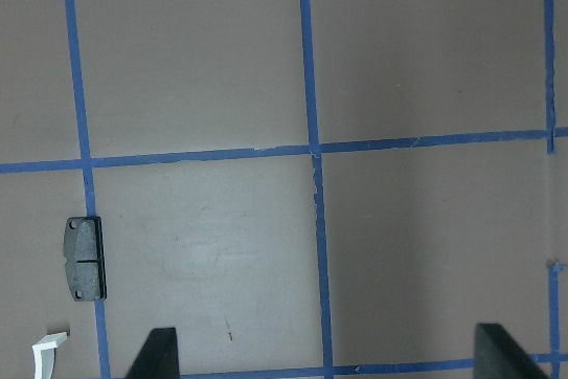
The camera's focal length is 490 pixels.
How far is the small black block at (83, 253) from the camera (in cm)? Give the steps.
Physical size ≈ 9.3 cm
Edges: (81, 217), (87, 302)
Apparent size = √((87 - 81)² + (302 - 217)²) = 85 px
Depth = focal length · physical size / apparent size = 490 · 9.3 / 85 = 53.6 cm
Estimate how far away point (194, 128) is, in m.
0.515
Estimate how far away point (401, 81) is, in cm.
50.3
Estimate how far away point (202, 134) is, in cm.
51.5
